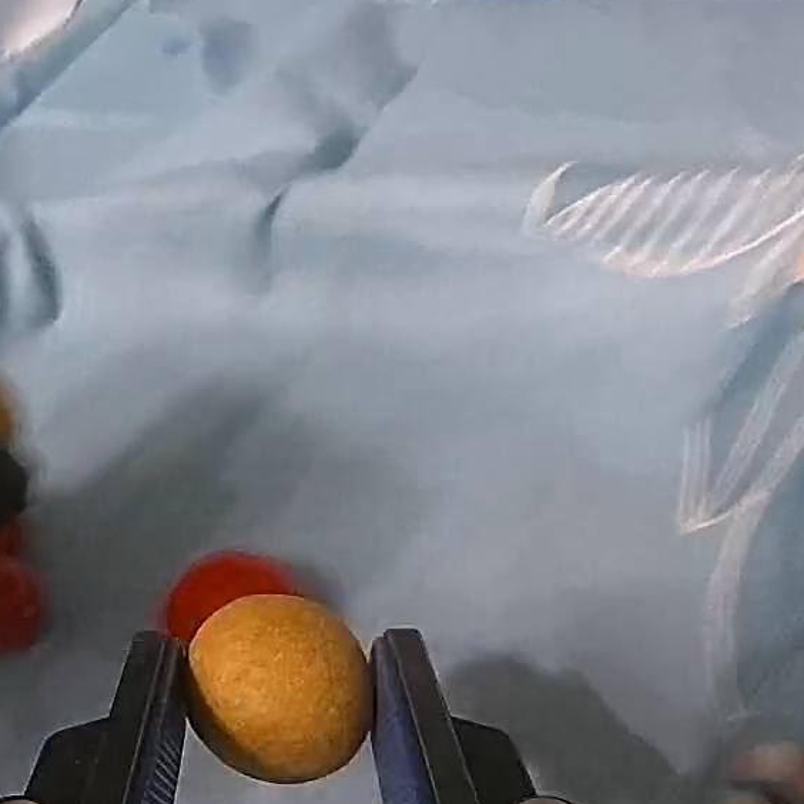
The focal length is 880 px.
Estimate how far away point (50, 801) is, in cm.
8.5
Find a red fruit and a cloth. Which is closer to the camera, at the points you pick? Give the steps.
Red fruit: at (221, 576), depth ≈ 18.6 cm
Cloth: at (498, 235), depth ≈ 24.8 cm
Depths: 18.6 < 24.8
Answer: red fruit
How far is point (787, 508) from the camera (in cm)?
16.9
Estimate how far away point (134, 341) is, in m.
0.29
